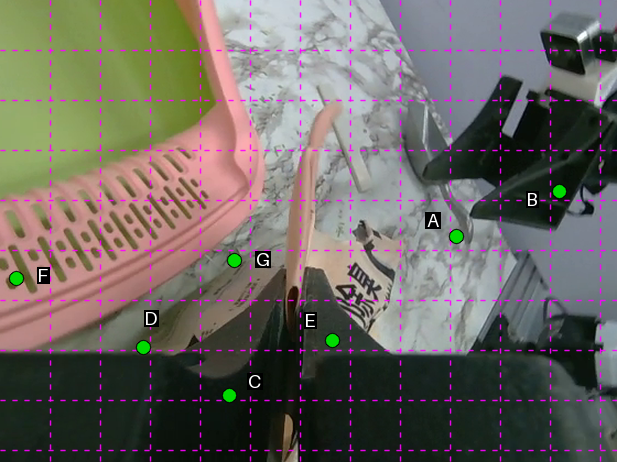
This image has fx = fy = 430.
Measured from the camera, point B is 34.5 centimetres away.
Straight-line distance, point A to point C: 67.7 centimetres.
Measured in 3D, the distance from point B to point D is 34.5 centimetres.
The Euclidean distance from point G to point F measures 20.2 centimetres.
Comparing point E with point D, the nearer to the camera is point E.
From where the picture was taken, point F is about 19.7 centimetres away.
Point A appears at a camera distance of 67.6 centimetres.
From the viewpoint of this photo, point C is 4.4 centimetres away.
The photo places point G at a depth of 38.8 centimetres.
